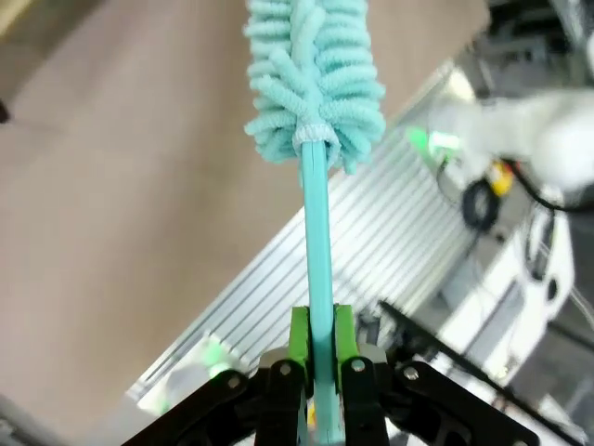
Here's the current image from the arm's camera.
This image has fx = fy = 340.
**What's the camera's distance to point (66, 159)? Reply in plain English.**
The photo places point (66, 159) at a depth of 35.4 cm.

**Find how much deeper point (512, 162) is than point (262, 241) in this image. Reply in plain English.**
The depth offset of point (512, 162) relative to point (262, 241) is 11.9 cm.

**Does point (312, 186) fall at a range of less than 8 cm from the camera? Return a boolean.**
False

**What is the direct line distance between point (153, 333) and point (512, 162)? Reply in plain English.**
Point (512, 162) lies at a distance from point (153, 333) of about 74.7 cm.

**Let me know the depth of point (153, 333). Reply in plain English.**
Along the camera's viewing axis, point (153, 333) is 45.5 cm out.

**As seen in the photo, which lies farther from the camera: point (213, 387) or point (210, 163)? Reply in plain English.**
Out of point (213, 387) and point (210, 163), the one further from the camera is point (210, 163).

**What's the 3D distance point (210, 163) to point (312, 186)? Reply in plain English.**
The Euclidean distance from point (210, 163) to point (312, 186) measures 32.7 cm.

